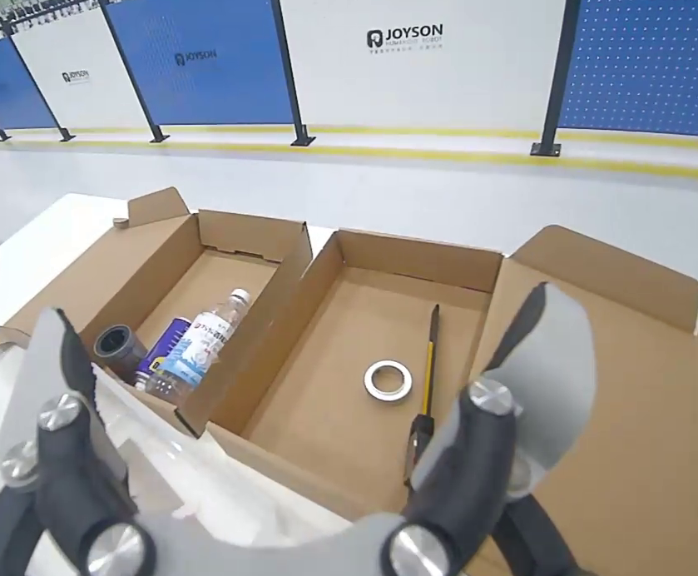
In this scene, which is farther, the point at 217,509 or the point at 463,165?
the point at 463,165

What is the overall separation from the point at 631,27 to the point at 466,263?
6.681ft

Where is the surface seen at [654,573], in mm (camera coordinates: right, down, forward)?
(221, 206, 305)

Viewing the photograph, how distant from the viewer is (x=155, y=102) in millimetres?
3128

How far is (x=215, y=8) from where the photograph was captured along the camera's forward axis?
7.832ft

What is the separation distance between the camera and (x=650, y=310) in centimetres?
46.5

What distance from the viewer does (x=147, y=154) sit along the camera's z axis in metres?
3.088

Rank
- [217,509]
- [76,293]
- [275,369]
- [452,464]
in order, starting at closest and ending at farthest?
[452,464], [217,509], [275,369], [76,293]

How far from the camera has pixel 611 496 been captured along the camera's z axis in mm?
334

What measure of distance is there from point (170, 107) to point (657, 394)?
141.55 inches

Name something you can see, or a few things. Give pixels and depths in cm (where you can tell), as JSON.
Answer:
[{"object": "ring", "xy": [389, 379]}, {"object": "screwdriver", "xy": [427, 373], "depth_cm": 45.1}]

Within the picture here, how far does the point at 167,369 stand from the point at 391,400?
24.9 centimetres

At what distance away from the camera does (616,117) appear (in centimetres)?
213.0

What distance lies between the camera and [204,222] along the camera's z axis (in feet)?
2.118

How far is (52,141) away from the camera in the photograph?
380.7 cm

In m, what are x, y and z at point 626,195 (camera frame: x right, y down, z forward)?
(1.213, -0.407, 1.931)

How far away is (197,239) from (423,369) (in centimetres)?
43.0

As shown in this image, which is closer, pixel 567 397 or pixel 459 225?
pixel 567 397
